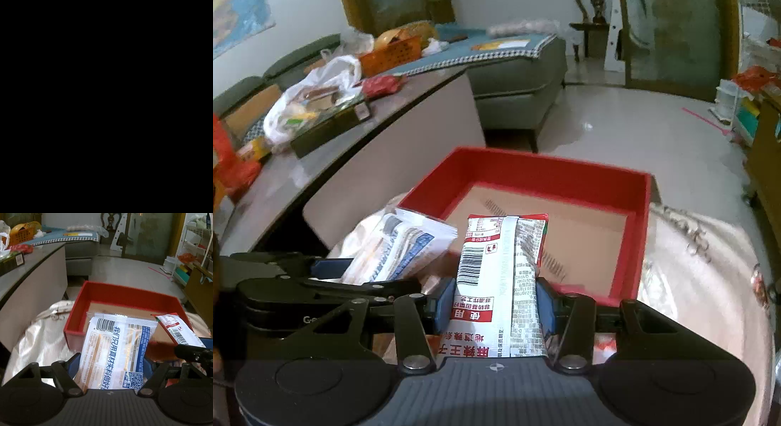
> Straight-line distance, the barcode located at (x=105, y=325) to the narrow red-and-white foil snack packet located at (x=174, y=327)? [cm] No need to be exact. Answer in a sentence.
The distance is about 10 cm.
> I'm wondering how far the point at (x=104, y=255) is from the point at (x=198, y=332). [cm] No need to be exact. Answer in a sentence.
That's roughly 172 cm.
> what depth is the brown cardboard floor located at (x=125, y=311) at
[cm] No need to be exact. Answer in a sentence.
Its depth is about 36 cm.
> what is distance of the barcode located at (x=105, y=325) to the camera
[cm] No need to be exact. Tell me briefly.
Close to 16 cm.
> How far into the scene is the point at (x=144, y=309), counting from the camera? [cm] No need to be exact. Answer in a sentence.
It's about 37 cm away.
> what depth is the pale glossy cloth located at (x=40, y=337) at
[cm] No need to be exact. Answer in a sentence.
The camera is 26 cm from the pale glossy cloth located at (x=40, y=337).
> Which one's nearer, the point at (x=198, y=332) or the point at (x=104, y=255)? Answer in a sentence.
The point at (x=198, y=332) is closest.
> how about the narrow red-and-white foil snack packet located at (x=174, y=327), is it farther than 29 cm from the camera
nope
